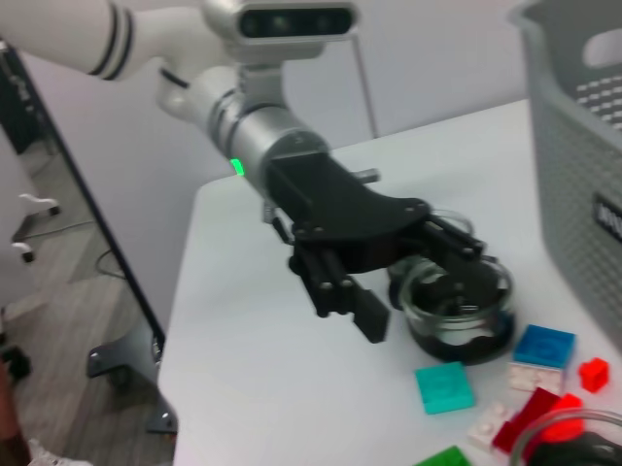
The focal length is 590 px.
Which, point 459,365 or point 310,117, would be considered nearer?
point 459,365

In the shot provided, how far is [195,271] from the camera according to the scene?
0.597m

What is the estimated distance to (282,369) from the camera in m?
0.449

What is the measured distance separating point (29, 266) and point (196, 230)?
6.233ft

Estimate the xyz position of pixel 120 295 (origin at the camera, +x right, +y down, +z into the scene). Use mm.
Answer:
(-645, 194, 1942)

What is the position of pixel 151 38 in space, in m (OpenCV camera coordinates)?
(-0.128, -0.154, 0.460)

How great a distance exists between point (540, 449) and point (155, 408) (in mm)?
1296

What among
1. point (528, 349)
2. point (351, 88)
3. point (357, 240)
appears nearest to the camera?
point (357, 240)

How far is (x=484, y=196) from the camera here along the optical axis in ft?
1.908

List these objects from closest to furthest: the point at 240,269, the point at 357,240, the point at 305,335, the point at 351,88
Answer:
the point at 357,240
the point at 305,335
the point at 240,269
the point at 351,88

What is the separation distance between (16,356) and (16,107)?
154.8 centimetres

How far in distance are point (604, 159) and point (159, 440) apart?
4.210 ft

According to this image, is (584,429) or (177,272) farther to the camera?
(177,272)

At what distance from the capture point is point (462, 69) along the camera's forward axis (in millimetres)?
735

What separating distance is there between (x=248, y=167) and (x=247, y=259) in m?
0.185

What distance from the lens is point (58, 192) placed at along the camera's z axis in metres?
2.880

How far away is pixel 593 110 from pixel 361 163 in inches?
11.64

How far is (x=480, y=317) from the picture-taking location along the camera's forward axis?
38.6cm

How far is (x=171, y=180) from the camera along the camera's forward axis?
0.757m

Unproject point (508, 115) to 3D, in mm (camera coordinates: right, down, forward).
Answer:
(235, -149, 724)

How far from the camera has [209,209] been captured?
71.0cm

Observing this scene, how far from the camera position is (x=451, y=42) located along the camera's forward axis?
717 millimetres

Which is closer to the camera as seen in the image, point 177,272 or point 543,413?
point 543,413
